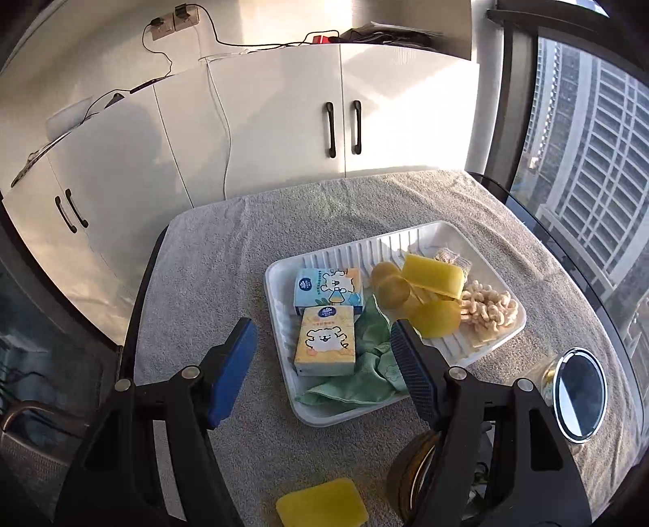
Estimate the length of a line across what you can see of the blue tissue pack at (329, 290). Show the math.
True size: about 7.3 cm
Endpoints: (294, 292), (361, 289)
Size in pixels = sqrt((361 - 294)^2 + (292 - 289)^2) = 67 px
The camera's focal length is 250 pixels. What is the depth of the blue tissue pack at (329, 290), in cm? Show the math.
Distance from the camera = focal length * true size / size in pixels = 250 * 7.3 / 67 = 27.2 cm
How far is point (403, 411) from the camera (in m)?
0.194
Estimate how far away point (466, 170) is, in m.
0.648
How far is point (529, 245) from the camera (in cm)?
32.6
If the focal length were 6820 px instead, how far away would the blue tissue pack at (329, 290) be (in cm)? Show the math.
Distance from the camera = focal length * true size / size in pixels = 6820 * 7.3 / 67 = 743.1 cm
